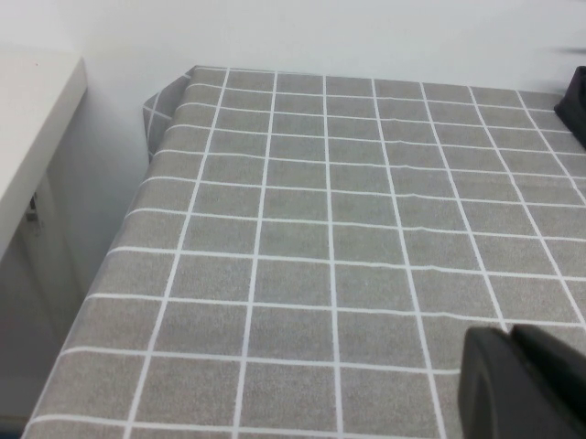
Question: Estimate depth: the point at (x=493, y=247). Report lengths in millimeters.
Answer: 383 mm.

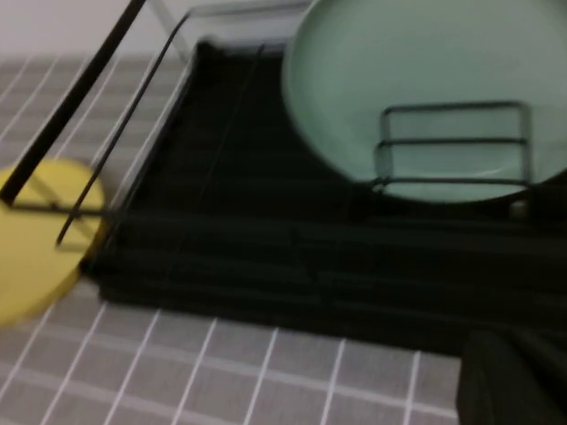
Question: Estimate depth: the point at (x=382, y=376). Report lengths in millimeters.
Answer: 343 mm.

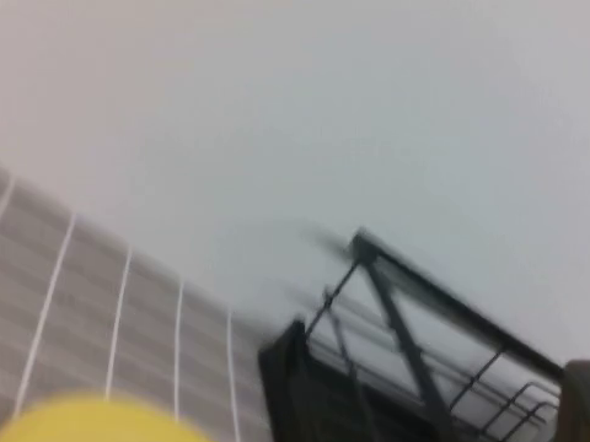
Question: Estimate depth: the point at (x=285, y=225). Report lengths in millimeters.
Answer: 621 mm.

